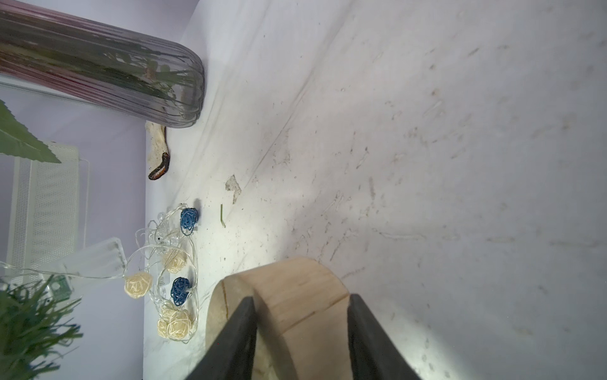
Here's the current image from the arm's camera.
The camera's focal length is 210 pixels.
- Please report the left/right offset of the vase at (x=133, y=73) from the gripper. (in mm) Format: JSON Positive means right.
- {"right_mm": -190}
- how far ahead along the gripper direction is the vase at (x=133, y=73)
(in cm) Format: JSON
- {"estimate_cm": 20.3}
